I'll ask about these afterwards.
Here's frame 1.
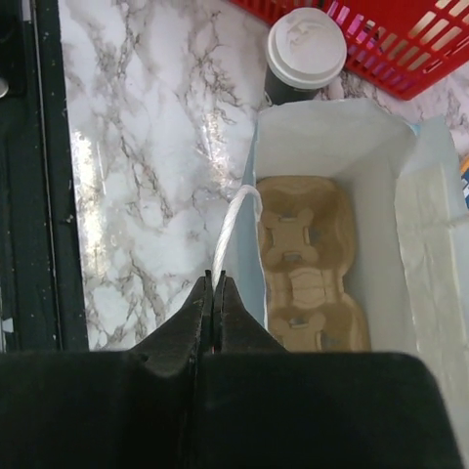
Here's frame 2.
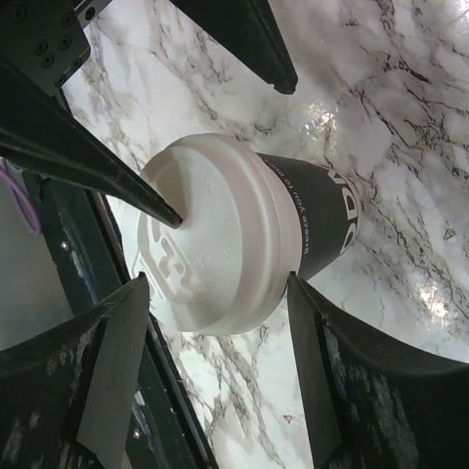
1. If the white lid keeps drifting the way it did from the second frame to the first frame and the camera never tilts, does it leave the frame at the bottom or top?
Top.
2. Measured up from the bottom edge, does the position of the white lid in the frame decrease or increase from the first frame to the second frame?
Decrease.
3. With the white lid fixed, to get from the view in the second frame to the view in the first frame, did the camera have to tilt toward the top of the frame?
No.
